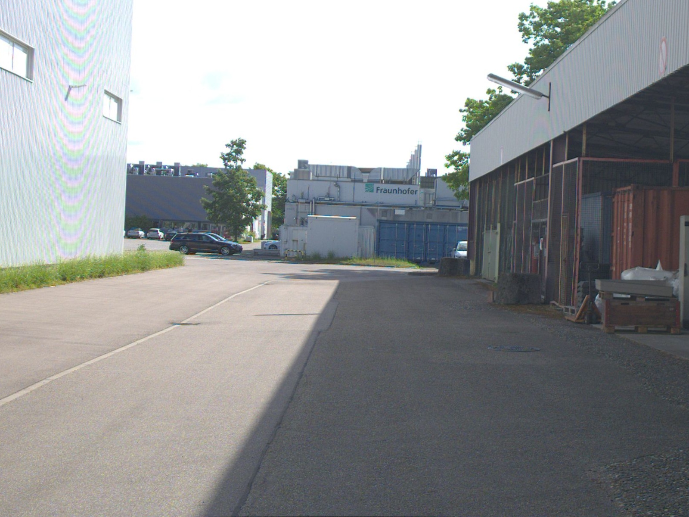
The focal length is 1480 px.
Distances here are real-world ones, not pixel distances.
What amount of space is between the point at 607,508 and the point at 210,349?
11791 millimetres

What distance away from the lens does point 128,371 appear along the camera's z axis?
1631 centimetres

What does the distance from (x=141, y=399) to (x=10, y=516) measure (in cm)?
571

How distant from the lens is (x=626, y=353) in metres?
19.8

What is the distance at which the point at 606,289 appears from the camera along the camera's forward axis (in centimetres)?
2918

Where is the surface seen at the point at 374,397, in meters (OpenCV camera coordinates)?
(0.28, 1.31, 14.02)

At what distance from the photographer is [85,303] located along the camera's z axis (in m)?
29.1

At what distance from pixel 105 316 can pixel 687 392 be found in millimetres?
13268

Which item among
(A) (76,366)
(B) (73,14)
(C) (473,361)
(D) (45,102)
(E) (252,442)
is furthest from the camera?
(B) (73,14)

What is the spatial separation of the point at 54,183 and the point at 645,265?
74.9 ft

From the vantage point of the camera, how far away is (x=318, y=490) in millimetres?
8999

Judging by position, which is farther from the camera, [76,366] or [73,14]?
[73,14]

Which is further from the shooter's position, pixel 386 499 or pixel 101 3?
pixel 101 3

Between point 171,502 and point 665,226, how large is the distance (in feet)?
68.9

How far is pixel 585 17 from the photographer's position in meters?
67.4

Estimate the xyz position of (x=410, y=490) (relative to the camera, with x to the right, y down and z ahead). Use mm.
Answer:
(395, 1392, 8922)

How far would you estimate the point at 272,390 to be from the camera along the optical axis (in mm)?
14417

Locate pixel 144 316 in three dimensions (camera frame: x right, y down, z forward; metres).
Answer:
(-3.61, 1.04, 26.57)

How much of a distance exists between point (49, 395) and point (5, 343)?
5479mm

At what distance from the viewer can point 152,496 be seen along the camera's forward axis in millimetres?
8672

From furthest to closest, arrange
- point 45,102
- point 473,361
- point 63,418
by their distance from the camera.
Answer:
point 45,102 > point 473,361 > point 63,418

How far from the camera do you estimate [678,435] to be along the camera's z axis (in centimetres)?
1177

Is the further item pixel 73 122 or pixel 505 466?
pixel 73 122
